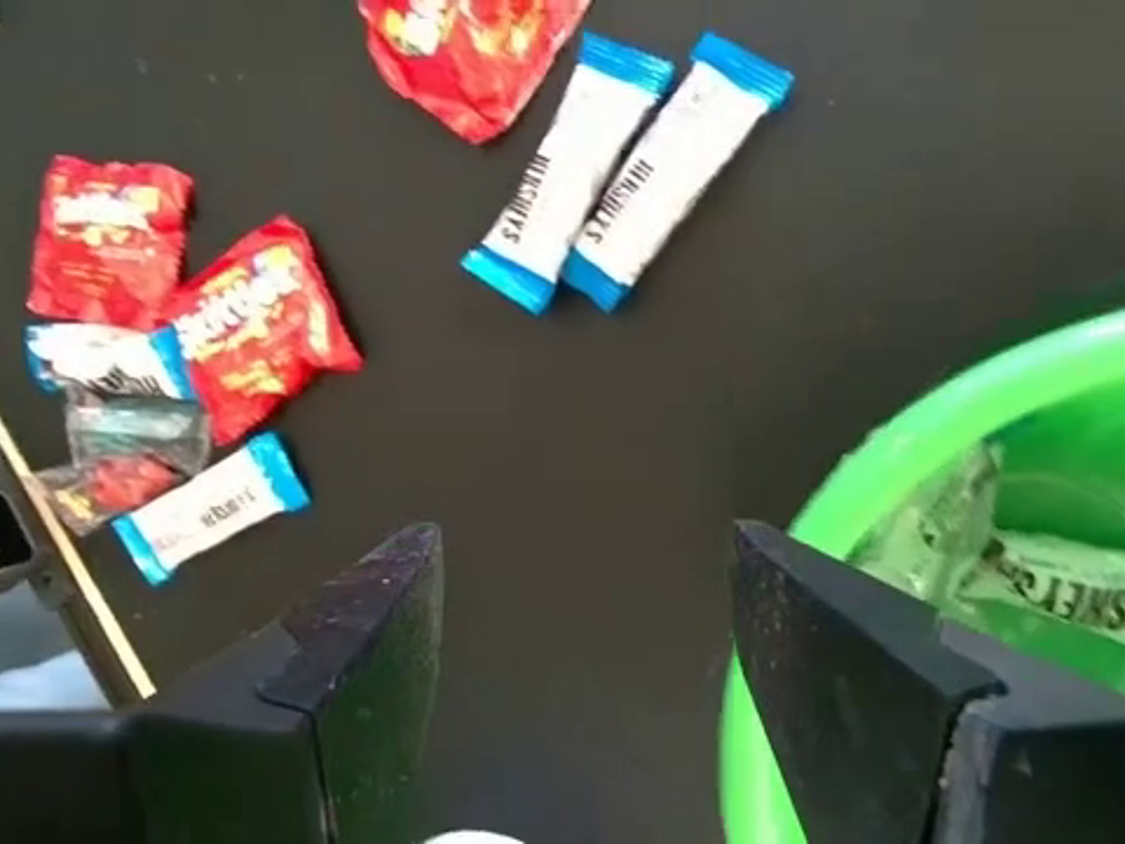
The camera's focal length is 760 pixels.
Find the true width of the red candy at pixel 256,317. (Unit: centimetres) 6.6 centimetres
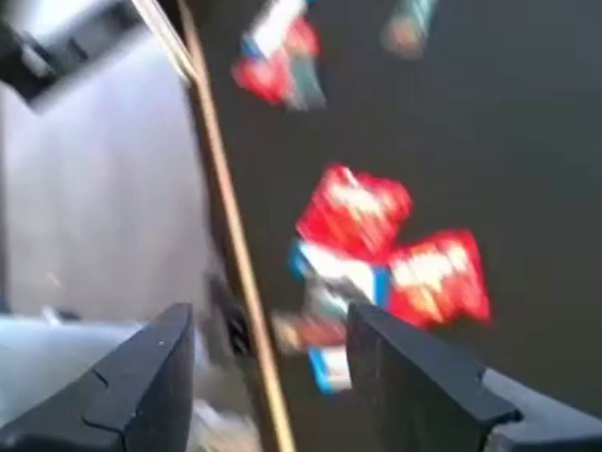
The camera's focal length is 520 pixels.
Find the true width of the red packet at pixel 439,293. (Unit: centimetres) 6.6 centimetres
